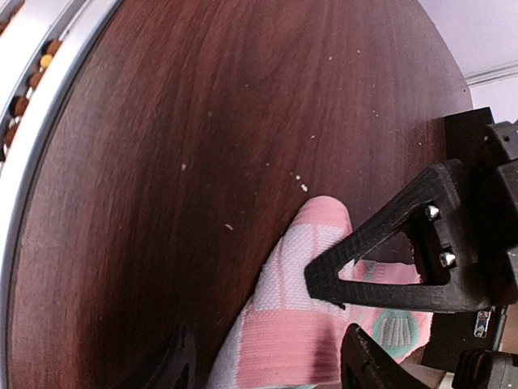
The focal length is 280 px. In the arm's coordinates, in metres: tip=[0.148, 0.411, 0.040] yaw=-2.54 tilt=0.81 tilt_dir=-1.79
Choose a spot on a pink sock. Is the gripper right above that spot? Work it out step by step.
Pink sock: pixel (283, 342)
Where the gripper would land: (253, 332)
Gap right in the picture ≈ 0.009 m
Gap up in the picture ≈ -0.003 m
Picture right, in the arm's axes = (cos(yaw), sin(yaw)) = (cos(-2.54), sin(-2.54)) = (-0.824, -0.566)
Picture up, in the arm's axes = (-sin(yaw), cos(yaw)) = (0.566, -0.824)
Move = gap right · picture right + gap up · picture up = 0.009 · (-0.824, -0.566) + (-0.003) · (0.566, -0.824) = (-0.009, -0.003) m
Goal = tip + move = (0.148, 0.411) + (-0.009, -0.003) = (0.139, 0.408) m
Distance to move = √((-0.009)² + (-0.003)²) = 0.009 m
Lined up (within 0.02 m)? 0.009 < 0.02, so yes
